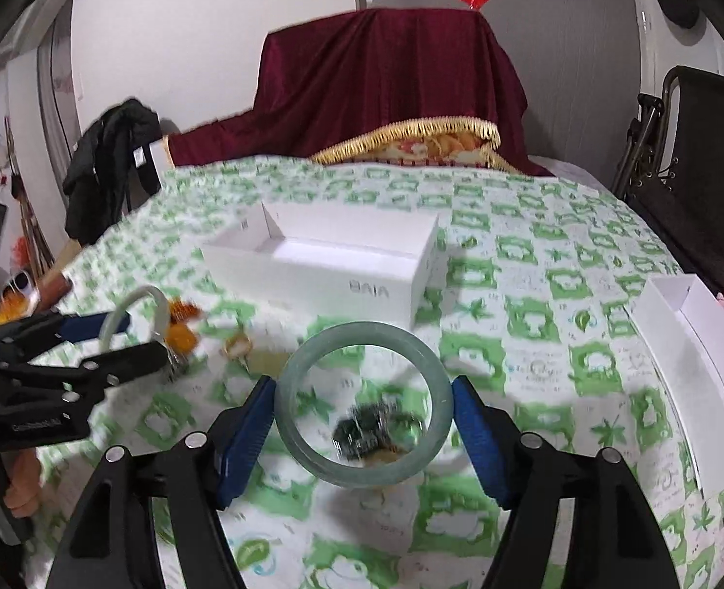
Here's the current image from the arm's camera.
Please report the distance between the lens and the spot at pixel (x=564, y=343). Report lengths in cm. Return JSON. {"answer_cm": 18}
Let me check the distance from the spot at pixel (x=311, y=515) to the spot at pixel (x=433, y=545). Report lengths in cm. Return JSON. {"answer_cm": 6}
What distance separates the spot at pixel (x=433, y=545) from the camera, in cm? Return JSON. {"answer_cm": 10}
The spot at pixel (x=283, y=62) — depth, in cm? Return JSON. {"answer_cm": 41}
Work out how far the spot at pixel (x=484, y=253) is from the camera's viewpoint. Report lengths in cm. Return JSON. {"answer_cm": 27}
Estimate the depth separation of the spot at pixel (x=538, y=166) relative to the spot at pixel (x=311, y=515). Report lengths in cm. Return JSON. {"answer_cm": 35}
